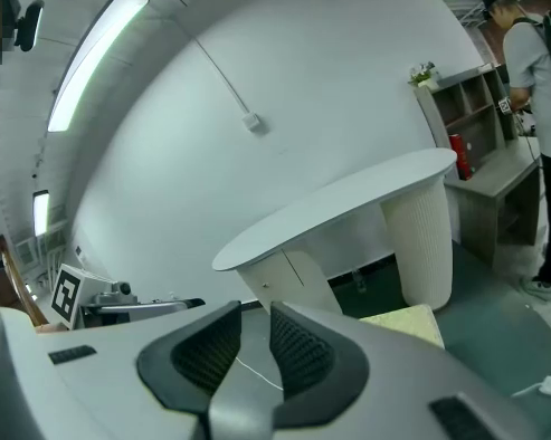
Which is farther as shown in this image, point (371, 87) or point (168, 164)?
point (168, 164)

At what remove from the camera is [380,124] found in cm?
84.4

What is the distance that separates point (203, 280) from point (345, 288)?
3.897 ft

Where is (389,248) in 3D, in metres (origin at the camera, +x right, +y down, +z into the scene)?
(0.809, 0.197, 1.093)

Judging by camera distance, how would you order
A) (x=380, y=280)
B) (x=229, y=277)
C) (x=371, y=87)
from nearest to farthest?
(x=371, y=87) < (x=380, y=280) < (x=229, y=277)

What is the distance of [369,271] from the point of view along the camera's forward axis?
1.16 metres

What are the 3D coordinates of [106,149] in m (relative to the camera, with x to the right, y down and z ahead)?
(-1.631, -0.720, 1.108)

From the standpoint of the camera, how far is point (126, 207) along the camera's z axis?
4.182ft

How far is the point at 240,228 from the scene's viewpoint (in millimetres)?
1176

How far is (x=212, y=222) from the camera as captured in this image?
1.19 metres

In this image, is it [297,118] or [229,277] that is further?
[229,277]

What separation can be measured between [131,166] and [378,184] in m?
1.76

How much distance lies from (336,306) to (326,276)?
31.3 cm

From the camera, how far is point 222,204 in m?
1.14

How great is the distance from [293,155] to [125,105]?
4.981 feet

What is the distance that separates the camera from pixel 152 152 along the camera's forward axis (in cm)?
107.7

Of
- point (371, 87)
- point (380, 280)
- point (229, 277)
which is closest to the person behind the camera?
point (371, 87)

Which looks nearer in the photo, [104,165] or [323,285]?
[323,285]

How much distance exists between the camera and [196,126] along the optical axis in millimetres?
986

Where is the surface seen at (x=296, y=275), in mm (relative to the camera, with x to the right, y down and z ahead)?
(97, 244, 731)

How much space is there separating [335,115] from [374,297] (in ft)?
3.71

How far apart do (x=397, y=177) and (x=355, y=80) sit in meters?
0.69

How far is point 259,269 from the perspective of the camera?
67.4 cm
